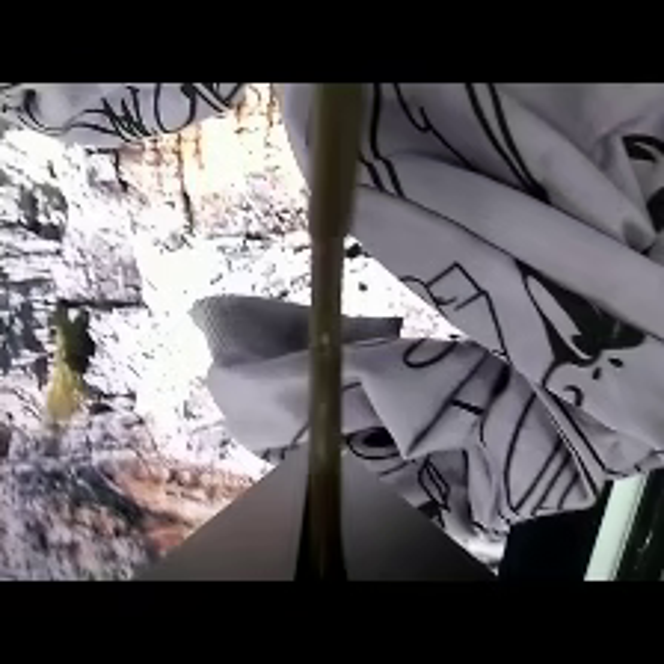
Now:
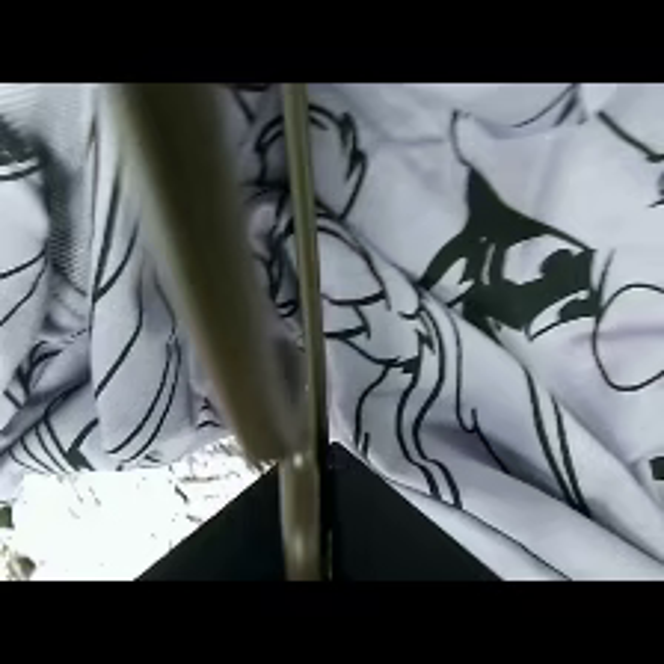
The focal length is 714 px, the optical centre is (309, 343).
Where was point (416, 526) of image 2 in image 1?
on the gripper
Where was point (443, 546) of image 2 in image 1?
on the gripper
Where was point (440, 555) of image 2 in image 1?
on the gripper
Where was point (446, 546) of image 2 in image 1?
on the gripper
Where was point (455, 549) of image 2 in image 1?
on the gripper
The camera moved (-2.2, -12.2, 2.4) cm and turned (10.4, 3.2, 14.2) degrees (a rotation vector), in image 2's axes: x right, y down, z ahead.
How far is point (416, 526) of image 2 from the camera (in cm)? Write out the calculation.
Same point in image 1: it moves with the camera, so can't triangulate
Estimated depth ≈ 12.0 cm
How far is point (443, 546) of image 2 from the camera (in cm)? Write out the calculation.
Same point in image 1: it moves with the camera, so can't triangulate
Estimated depth ≈ 11.2 cm
